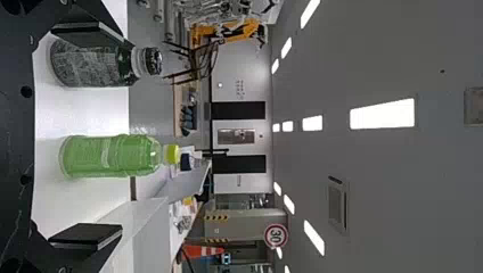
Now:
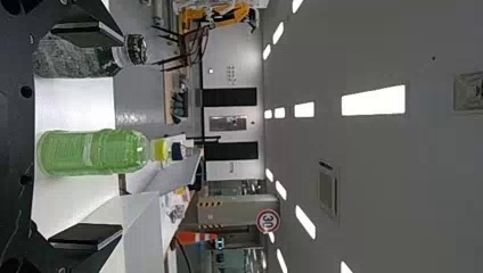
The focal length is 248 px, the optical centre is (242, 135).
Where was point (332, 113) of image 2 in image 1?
[340, 126]
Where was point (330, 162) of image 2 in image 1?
[340, 176]
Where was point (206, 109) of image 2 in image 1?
[215, 122]
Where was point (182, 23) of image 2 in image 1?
[193, 38]
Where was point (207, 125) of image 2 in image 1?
[216, 138]
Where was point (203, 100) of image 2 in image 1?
[212, 113]
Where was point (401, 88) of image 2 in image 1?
[410, 101]
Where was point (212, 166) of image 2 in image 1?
[219, 179]
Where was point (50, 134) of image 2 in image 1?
[73, 139]
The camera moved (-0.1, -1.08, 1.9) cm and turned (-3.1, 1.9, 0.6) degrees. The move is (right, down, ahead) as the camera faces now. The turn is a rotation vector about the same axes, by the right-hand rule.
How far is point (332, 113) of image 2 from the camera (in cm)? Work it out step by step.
Same point in image 1: (340, 126)
Lens distortion: small
Corrected for the turn = (340, 126) rotated by (3.1, -1.9, -0.6) degrees = (331, 112)
Shift in x = 331 − 332 = -1 px, too small to triangulate
Estimated depth ≈ 355.1 cm
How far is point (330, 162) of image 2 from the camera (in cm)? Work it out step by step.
Same point in image 1: (340, 176)
Lens distortion: small
Corrected for the turn = (340, 176) rotated by (3.1, -1.9, -0.6) degrees = (330, 161)
Shift in y = 161 − 162 = -1 px, too small to triangulate
Estimated depth ≈ 358.0 cm
